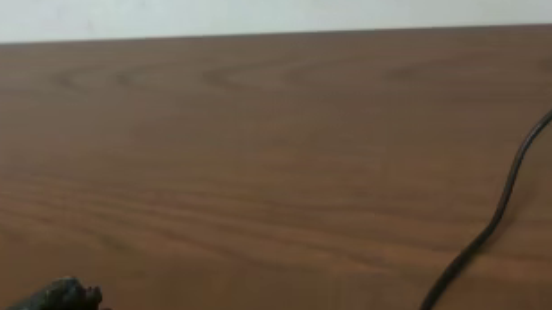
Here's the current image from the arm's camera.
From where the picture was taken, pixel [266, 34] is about 26.6 inches away.
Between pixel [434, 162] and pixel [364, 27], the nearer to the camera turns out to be pixel [434, 162].
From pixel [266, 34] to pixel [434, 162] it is 13.0 inches.
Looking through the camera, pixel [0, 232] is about 18.2 inches away.
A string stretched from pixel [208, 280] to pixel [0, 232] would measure 7.3 inches.
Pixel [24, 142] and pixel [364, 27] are 13.9 inches apart.
